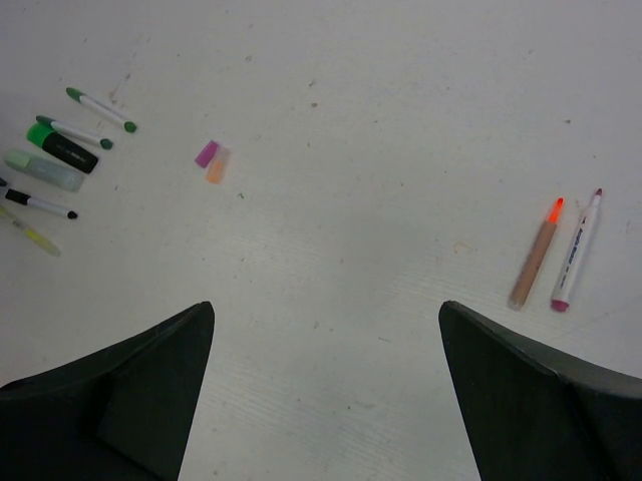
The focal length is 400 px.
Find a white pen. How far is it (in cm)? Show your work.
Location: (580, 243)
Opposite edges: (556, 311), (600, 189)
Size in the image = √((600 − 556)² + (311 − 189)²) = 130 px
Real size ≈ 11.2 cm
Distance = focal length × real size / size in the image = 400 × 11.2 / 130 = 34.5 cm
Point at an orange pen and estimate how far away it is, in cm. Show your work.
Location: (525, 283)
Opposite edges: (513, 308), (562, 198)
Size in the image = √((562 − 513)² + (308 − 198)²) = 120 px
Real size ≈ 10.5 cm
Distance = focal length × real size / size in the image = 400 × 10.5 / 120 = 35.0 cm
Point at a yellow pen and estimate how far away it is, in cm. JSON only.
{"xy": [45, 245], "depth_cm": 45.7}
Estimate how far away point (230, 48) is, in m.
0.467
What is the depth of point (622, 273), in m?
0.321
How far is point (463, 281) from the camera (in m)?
0.347
